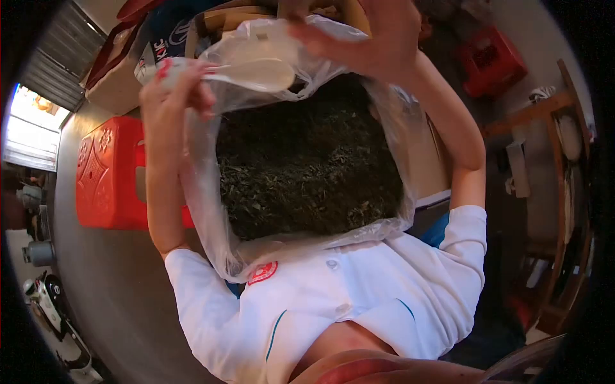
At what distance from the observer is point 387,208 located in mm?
258

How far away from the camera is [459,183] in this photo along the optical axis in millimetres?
220

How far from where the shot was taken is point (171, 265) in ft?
0.800

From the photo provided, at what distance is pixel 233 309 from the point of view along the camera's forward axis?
0.194 metres

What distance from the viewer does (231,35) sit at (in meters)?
0.157

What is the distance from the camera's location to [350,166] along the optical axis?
0.268 meters

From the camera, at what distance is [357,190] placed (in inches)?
9.86
